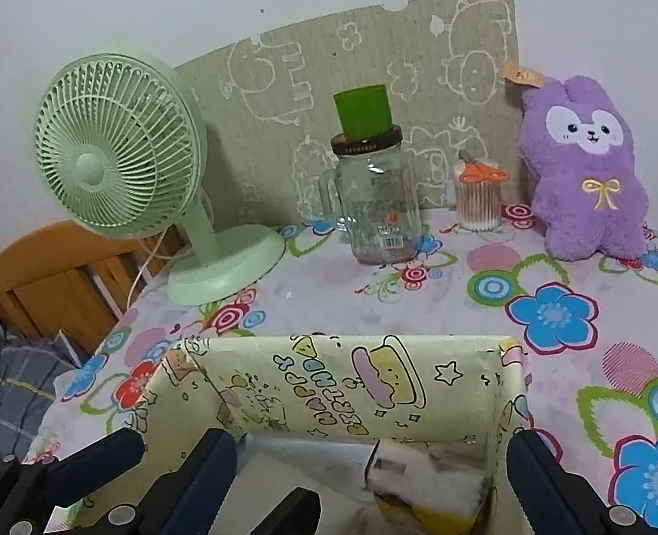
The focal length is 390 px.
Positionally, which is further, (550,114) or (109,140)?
(550,114)

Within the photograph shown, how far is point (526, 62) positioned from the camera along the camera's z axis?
38.9cm

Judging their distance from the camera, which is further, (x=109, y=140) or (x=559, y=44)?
(x=559, y=44)

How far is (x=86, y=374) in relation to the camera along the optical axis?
0.41m

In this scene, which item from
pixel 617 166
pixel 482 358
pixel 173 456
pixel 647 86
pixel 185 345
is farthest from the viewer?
pixel 647 86

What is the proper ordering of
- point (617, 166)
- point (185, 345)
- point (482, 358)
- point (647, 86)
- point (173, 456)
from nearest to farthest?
point (482, 358)
point (173, 456)
point (185, 345)
point (617, 166)
point (647, 86)

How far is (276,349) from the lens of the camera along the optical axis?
0.667 ft

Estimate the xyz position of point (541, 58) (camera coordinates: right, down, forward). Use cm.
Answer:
(24.5, -26.9, 37.9)

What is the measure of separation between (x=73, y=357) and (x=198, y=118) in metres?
0.82

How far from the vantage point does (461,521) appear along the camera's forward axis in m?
0.12

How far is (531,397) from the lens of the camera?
23.5 centimetres

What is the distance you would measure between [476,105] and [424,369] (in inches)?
15.32

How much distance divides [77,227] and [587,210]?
830 mm

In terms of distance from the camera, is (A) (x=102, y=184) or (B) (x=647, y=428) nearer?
(B) (x=647, y=428)

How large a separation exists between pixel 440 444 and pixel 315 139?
1.408 ft

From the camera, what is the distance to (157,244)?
61.9cm

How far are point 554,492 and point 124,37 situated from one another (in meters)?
0.69

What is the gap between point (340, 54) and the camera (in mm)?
447

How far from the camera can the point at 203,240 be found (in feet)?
1.62

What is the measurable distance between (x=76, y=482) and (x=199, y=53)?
53.8cm

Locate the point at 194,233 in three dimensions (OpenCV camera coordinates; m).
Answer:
(-0.174, -0.047, 0.489)

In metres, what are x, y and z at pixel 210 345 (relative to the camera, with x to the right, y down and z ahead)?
(-0.070, 0.044, 0.218)

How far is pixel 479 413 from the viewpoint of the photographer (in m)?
0.18
